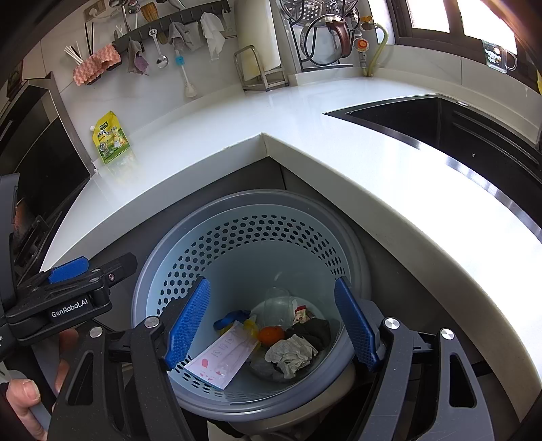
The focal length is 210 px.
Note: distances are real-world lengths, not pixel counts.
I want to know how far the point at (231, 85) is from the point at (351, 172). 29.8 in
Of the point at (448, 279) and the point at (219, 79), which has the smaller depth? the point at (448, 279)
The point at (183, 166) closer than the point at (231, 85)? yep
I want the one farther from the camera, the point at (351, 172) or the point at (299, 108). the point at (299, 108)
